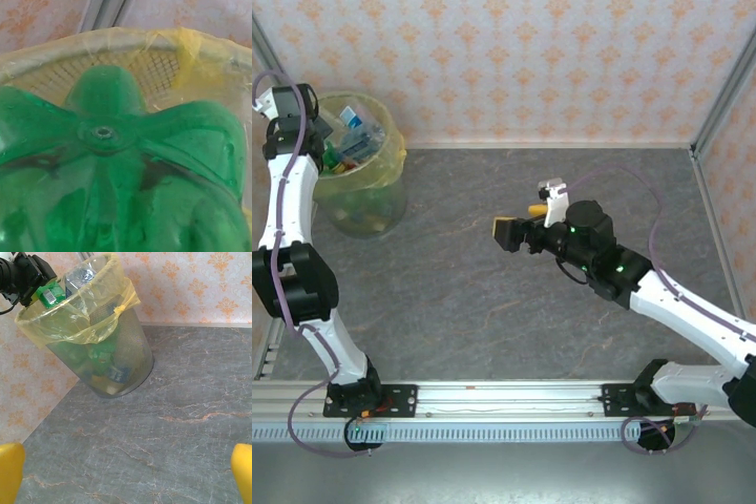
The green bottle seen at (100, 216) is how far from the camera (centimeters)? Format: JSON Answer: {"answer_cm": 5.6}
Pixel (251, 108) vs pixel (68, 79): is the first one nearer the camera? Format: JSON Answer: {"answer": false}
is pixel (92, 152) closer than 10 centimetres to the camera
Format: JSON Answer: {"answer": true}
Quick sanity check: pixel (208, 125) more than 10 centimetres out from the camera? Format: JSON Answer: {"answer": false}
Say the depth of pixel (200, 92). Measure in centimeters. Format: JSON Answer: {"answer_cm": 16.7}
